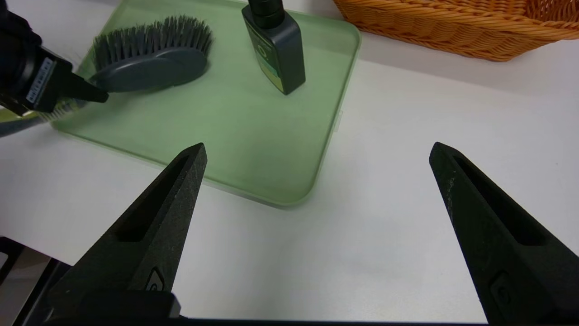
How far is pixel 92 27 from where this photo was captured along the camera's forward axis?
46.2 cm

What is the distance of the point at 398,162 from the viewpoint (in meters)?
0.343

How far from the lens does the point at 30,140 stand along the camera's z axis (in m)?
0.404

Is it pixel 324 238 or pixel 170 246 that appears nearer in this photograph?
pixel 170 246

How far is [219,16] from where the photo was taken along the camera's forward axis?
1.448 feet

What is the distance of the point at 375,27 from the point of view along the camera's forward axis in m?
0.390

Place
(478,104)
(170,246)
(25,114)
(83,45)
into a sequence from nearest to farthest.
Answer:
(170,246) → (25,114) → (478,104) → (83,45)

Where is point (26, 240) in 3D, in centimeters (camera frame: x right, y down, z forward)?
(-32.6, 9.3, 35.8)

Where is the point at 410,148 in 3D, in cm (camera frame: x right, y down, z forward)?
(14.1, -2.0, 34.7)

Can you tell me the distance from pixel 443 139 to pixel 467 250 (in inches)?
11.51

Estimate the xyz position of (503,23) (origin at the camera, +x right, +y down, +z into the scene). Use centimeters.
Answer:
(21.2, -14.1, 29.1)

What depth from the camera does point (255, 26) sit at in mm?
300

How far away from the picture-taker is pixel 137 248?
67mm

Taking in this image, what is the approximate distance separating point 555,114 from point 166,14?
0.547 m

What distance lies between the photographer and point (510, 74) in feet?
1.201

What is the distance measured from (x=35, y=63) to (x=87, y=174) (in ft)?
0.551

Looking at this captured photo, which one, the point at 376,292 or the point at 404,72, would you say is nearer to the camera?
the point at 376,292

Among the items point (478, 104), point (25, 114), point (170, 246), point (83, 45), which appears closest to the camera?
point (170, 246)

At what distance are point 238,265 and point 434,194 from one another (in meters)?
0.232

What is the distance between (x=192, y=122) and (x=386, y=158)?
0.251 metres

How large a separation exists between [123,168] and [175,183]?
33.6cm

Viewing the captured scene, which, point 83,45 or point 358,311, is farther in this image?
point 83,45

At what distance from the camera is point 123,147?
38.5 cm
